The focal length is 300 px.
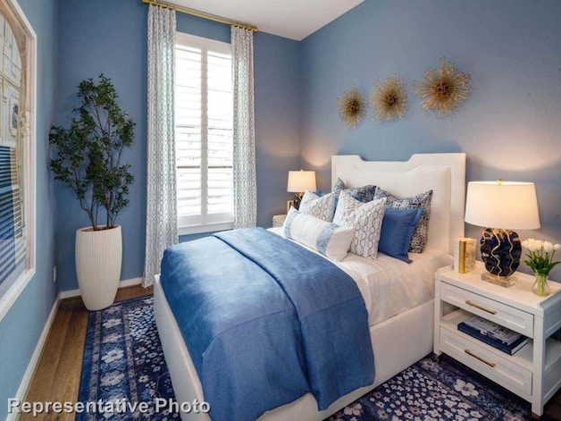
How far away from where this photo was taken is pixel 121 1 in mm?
3136

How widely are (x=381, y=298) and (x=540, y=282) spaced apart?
88 centimetres

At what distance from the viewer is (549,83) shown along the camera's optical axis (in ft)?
6.26

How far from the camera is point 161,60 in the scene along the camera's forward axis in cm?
327

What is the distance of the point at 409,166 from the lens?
2.74 m

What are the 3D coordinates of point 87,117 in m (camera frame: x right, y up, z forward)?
(-1.80, 0.86, 2.77)

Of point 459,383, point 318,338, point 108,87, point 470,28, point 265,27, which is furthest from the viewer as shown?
point 265,27

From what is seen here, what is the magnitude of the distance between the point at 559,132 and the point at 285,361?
216 centimetres

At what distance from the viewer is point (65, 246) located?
3.06 metres

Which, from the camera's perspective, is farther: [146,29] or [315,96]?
[315,96]

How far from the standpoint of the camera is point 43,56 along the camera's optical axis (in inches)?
93.4

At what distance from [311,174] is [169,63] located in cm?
209

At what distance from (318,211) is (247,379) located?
170 cm

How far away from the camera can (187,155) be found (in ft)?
11.7

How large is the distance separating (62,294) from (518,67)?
440 centimetres

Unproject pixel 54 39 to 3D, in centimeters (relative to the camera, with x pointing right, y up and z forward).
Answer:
(-207, 156, 273)

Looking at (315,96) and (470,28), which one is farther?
(315,96)

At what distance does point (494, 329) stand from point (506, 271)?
37 centimetres

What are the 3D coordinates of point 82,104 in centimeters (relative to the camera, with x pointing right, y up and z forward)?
(-198, 107, 299)

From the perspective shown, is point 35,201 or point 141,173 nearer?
point 35,201

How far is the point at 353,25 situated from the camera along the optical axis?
3375mm

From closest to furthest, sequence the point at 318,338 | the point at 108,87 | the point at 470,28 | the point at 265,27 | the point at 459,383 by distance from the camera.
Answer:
the point at 318,338 → the point at 459,383 → the point at 470,28 → the point at 108,87 → the point at 265,27

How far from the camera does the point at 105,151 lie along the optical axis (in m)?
2.99
